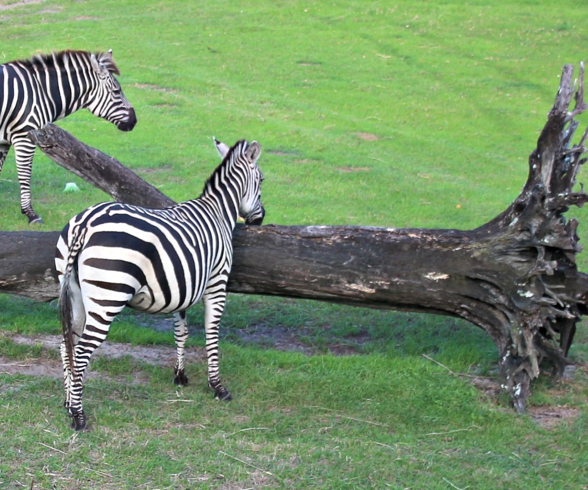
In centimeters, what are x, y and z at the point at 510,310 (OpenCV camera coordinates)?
(147, 45, 888)

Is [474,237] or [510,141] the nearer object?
[474,237]

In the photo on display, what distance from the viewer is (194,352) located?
31.2 feet

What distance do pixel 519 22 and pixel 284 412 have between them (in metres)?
15.9

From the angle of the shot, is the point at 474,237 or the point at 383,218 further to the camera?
the point at 383,218

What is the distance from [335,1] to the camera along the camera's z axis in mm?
24935

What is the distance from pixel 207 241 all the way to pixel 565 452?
2636 mm

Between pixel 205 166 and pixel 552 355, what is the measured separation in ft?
19.6

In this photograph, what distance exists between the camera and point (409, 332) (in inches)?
404

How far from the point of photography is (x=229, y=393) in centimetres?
866

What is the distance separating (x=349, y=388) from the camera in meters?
8.90

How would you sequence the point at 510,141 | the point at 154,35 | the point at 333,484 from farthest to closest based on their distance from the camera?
the point at 154,35 → the point at 510,141 → the point at 333,484

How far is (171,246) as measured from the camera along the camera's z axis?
803 cm

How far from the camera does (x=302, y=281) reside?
9261 mm

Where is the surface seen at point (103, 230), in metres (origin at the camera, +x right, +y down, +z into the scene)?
(-1.17, -0.09, 7.86)

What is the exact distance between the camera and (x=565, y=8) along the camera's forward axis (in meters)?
24.1

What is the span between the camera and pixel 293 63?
20194 mm

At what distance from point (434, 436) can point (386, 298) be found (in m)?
1.26

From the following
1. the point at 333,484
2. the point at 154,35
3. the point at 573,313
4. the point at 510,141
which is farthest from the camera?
the point at 154,35

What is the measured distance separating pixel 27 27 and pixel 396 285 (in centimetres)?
1397

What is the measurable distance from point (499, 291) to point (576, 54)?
12893mm

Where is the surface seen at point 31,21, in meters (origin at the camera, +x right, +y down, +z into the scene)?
(-4.58, -3.89, 22.26)

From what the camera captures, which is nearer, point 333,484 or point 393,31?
point 333,484
